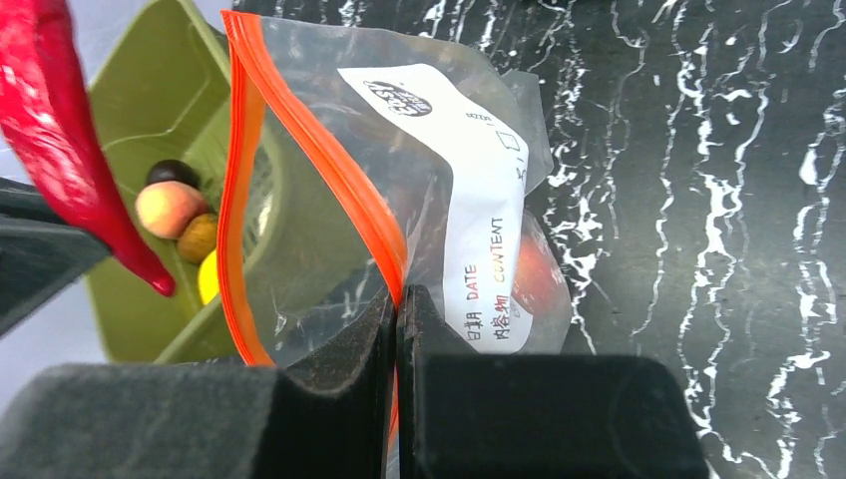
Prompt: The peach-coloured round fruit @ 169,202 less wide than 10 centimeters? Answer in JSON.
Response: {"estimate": true}

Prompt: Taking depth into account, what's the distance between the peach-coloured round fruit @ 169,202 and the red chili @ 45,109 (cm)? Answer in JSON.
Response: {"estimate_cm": 42.2}

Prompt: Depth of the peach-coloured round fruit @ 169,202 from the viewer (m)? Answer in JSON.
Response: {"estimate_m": 0.529}

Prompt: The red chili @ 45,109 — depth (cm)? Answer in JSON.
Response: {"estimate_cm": 14.8}

